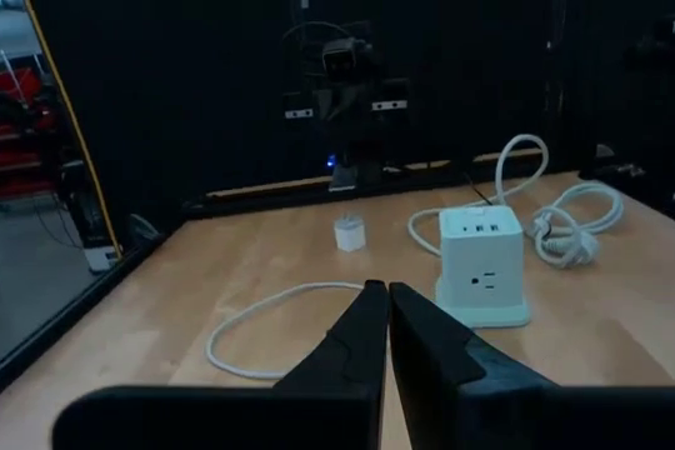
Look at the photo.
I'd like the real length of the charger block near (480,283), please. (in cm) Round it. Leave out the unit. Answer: 11
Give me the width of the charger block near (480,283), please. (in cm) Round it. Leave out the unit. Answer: 7
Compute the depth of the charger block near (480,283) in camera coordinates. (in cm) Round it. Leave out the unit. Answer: 35
